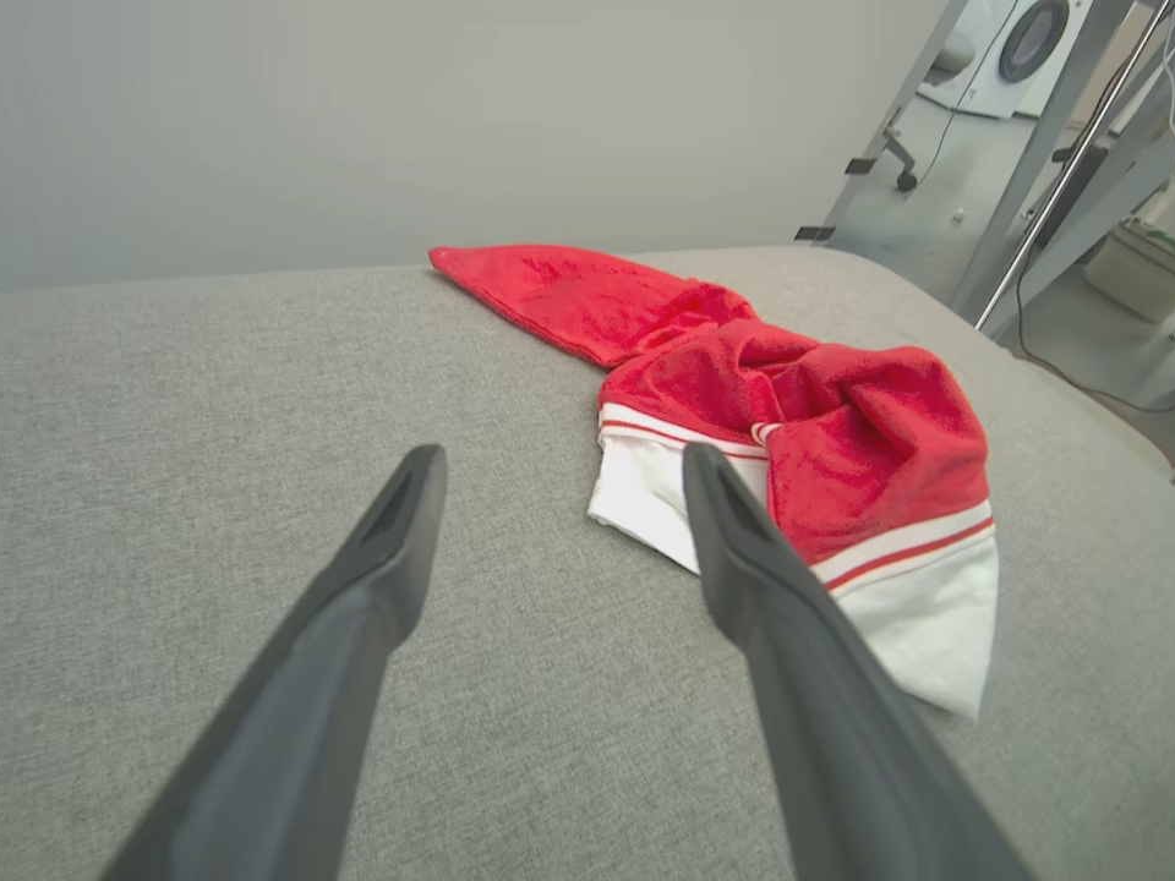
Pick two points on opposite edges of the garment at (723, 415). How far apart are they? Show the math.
True size ≈ 34.4 cm
Edge pixels: (429, 253), (996, 565)
Apparent size = √((996 − 429)² + (565 − 253)²) = 647 px
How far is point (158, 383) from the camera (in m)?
0.264
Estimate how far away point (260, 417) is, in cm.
25.9
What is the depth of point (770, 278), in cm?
49.1
